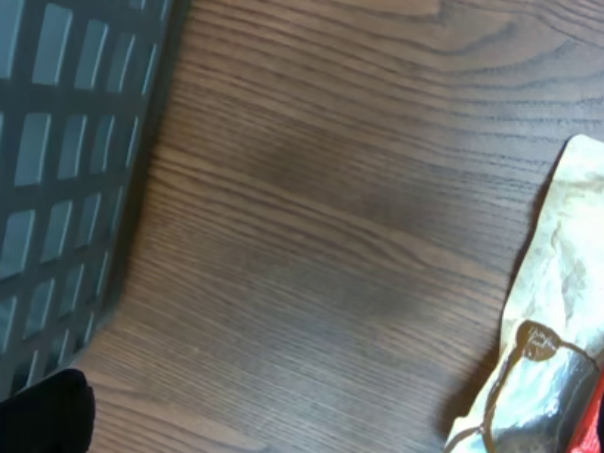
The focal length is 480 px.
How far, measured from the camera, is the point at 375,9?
0.824 ft

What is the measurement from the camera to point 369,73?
25.7 centimetres

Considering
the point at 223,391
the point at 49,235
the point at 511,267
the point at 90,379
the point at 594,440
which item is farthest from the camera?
the point at 90,379

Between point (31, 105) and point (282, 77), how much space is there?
0.459 feet

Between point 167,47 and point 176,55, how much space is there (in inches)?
0.66

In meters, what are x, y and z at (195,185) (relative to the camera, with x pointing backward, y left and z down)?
(-0.293, 0.063, -0.025)

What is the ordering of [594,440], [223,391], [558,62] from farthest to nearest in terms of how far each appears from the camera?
[223,391] → [558,62] → [594,440]

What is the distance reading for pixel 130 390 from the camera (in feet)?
1.081

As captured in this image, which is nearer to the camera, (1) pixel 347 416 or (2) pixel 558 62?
(2) pixel 558 62

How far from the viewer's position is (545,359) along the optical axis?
244 mm

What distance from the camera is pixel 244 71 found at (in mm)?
274

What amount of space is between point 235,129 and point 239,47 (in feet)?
0.148

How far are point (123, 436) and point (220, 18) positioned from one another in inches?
11.02

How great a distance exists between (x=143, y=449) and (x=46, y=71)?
0.268 m

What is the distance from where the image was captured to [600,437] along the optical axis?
0.082m

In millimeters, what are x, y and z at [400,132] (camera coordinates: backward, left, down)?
(-258, -54, -52)

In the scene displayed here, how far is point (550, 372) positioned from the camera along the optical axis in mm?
243

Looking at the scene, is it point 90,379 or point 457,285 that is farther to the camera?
point 90,379

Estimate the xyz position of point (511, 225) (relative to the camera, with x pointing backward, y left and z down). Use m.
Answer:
(-0.252, -0.114, -0.001)

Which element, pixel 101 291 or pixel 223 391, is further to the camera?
pixel 223 391

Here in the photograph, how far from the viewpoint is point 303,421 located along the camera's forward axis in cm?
30.2

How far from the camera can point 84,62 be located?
183 millimetres

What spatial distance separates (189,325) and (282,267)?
7.4 centimetres
